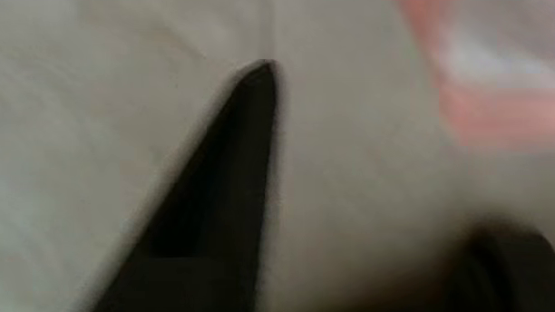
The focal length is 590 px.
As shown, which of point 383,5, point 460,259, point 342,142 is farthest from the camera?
point 460,259

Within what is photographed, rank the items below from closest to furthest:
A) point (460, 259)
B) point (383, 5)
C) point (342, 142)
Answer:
point (383, 5) → point (342, 142) → point (460, 259)

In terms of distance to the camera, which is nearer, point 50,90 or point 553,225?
point 50,90

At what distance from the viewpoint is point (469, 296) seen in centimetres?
52.9

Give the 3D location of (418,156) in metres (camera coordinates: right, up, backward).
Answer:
(0.124, -0.001, -0.514)

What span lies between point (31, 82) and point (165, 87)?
94 mm

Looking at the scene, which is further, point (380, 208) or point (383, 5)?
point (380, 208)

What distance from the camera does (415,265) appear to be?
1.909ft

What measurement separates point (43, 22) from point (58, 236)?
19.0cm

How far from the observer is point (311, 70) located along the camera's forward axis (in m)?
0.466

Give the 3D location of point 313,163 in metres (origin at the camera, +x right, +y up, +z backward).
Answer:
(0.031, -0.006, -0.513)

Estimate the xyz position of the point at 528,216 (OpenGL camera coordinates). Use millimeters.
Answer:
(251, -62, -570)

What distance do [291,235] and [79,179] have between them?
0.183m

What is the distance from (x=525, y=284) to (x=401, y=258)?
13.2 cm

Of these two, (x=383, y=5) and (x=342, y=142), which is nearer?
(x=383, y=5)

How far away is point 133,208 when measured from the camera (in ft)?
1.743

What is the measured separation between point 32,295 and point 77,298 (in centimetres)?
3.7

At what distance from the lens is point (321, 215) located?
543 mm

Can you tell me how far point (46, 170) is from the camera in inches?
19.97

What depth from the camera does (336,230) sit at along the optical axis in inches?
21.81

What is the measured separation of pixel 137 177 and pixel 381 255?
0.234 metres

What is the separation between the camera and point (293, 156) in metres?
0.507

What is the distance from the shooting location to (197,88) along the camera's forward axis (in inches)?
18.64
